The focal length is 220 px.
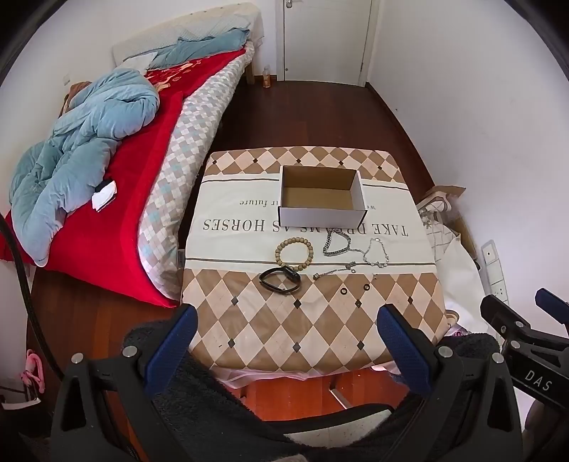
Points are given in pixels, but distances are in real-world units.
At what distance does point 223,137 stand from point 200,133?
761 millimetres

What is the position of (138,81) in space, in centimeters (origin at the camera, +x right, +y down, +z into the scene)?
(-73.0, -79.1, 66.9)

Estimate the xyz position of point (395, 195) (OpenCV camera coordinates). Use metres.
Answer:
(0.294, -0.123, 0.529)

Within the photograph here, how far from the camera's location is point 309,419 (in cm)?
32.7

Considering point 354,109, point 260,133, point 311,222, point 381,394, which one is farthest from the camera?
point 354,109

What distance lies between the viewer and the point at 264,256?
1.466ft

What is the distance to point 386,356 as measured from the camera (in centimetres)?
35.4

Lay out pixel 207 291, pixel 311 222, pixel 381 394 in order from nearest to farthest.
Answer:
pixel 207 291, pixel 311 222, pixel 381 394

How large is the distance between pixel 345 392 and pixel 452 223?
900 mm

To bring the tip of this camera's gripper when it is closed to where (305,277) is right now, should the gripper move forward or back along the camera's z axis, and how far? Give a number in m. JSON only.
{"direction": "forward", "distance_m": 0.296}

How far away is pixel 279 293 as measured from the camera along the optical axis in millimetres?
410

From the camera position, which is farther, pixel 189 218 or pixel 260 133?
pixel 260 133

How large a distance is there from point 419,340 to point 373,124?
1805mm

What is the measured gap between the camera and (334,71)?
1.712m

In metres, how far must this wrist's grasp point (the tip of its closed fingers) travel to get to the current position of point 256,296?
0.292

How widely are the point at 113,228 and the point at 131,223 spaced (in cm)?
6.0

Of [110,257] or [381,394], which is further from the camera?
[381,394]

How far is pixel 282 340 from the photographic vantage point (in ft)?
1.210

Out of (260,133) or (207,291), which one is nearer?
(207,291)

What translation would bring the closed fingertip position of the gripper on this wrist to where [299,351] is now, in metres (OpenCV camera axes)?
(0.024, 0.165, 0.229)

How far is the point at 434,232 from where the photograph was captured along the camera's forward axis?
2.471ft

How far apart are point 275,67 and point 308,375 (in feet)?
7.917

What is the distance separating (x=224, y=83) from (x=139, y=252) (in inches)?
38.05

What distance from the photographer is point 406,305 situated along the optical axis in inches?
15.54

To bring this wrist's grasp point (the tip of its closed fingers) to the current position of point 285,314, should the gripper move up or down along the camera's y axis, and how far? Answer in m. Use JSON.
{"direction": "down", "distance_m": 0.102}

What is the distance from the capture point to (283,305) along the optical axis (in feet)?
1.312

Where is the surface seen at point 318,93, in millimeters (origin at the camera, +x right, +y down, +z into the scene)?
(295, -1373, 1681)
